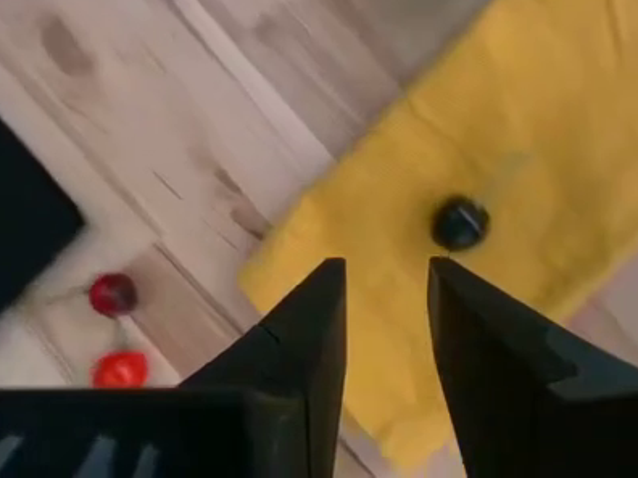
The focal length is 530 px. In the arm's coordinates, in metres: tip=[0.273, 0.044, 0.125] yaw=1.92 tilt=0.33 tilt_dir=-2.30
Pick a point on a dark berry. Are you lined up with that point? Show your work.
Dark berry: at (459, 226)
Going straight down, the gripper lands at: (412, 212)
Gap right in the picture ≈ 0.020 m
Gap up in the picture ≈ -0.004 m
Picture right, in the arm's axes = (cos(yaw), sin(yaw)) = (cos(1.92), sin(1.92)) = (-0.342, 0.940)
Picture up, in the arm's axes = (-sin(yaw), cos(yaw)) = (-0.940, -0.342)
Move = gap right · picture right + gap up · picture up = 0.020 · (-0.342, 0.940) + (-0.004) · (-0.940, -0.342) = (-0.003, 0.020) m
Target = tip + move = (0.273, 0.044) + (-0.003, 0.020) = (0.270, 0.064) m
Length of the move = √((-0.003)² + 0.020²) = 0.02022 m
Lined up (within 0.02 m)? 0.02022 ≥ 0.02, so no
